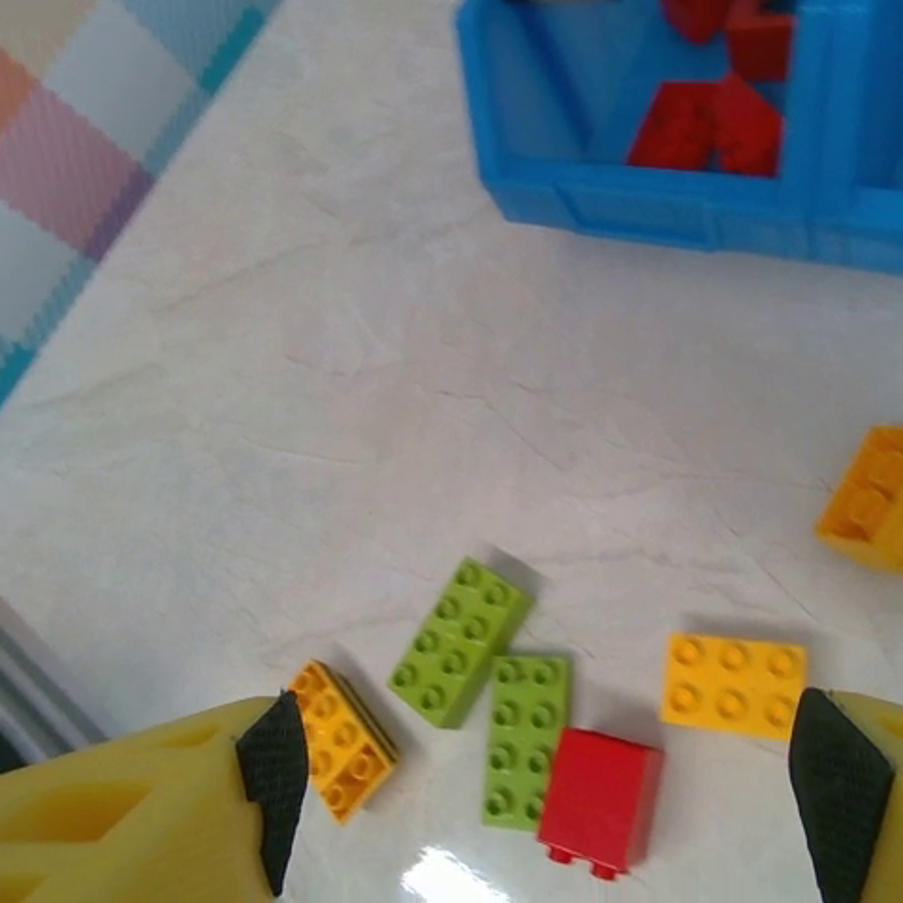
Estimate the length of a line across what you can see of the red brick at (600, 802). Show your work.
Actual size ≈ 3.9 cm
Edge pixels: (587, 859), (616, 739)
Size in pixels = √((616 - 587)² + (859 - 739)²) = 123 px
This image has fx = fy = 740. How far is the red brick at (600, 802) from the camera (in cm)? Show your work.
Depth = focal length · actual size / size in pixels = 740 · 3.9 / 123 = 23.5 cm
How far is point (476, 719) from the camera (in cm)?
30.6
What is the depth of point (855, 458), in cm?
28.6
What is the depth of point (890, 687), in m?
0.254
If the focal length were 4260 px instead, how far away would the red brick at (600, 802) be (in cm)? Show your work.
Depth = focal length · actual size / size in pixels = 4260 · 3.9 / 123 = 135.1 cm
